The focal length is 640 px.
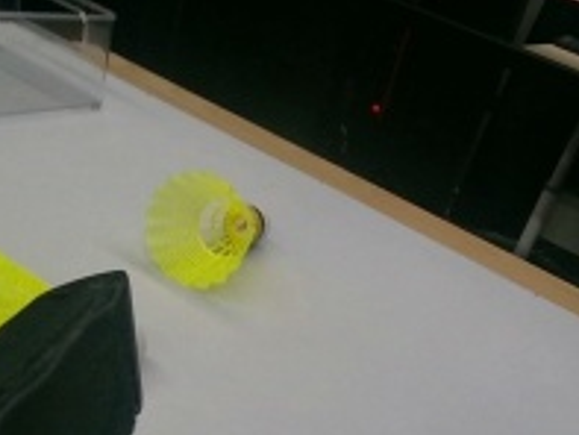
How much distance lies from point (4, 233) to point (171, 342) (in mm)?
119

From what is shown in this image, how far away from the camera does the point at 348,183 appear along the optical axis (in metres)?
0.614

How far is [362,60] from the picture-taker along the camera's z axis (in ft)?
6.432

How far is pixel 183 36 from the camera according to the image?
2.006m

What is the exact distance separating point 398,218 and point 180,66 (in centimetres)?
160.0

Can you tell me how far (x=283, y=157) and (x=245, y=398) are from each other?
1.170ft

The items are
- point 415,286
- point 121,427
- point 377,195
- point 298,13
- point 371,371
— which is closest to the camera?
point 121,427

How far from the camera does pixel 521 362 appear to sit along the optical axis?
14.90 inches

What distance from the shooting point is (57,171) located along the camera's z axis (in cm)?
44.5

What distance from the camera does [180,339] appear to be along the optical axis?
1.058 ft

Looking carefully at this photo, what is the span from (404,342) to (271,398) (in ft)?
0.336

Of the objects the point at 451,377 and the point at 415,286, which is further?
the point at 415,286

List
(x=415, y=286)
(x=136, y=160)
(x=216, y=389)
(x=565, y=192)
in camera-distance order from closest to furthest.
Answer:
(x=216, y=389)
(x=415, y=286)
(x=136, y=160)
(x=565, y=192)

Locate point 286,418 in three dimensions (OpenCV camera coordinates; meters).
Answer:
(-0.001, 0.093, 0.290)

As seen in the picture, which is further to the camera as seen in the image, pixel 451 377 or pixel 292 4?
pixel 292 4

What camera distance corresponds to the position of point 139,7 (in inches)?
81.12

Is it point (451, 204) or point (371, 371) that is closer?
point (371, 371)

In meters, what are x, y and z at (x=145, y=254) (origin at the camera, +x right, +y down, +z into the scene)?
(-0.083, 0.022, 0.383)

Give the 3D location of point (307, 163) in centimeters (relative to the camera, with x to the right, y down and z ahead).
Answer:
(1.9, -5.2, 63.3)

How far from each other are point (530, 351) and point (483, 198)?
1561 mm

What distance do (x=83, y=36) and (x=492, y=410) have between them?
1.325 feet

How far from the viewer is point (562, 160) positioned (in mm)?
1642

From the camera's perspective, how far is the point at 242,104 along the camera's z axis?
1966 millimetres
